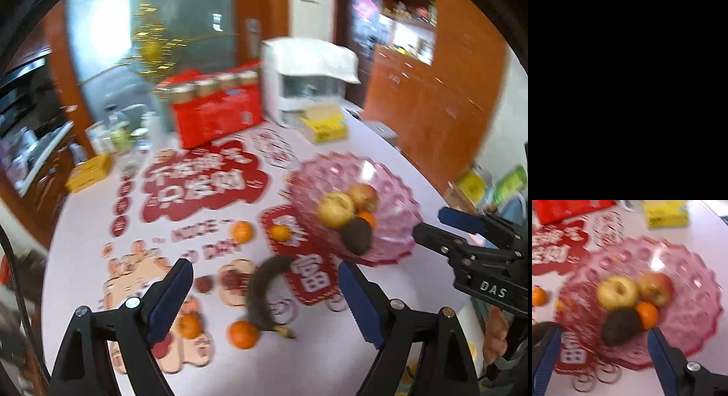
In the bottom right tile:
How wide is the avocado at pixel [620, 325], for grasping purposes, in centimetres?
6.4 centimetres
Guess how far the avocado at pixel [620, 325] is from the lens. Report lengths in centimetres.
25.6 centimetres
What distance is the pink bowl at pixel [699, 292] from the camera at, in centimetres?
29.9 centimetres
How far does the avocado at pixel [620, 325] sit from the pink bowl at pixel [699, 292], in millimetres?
162 millimetres
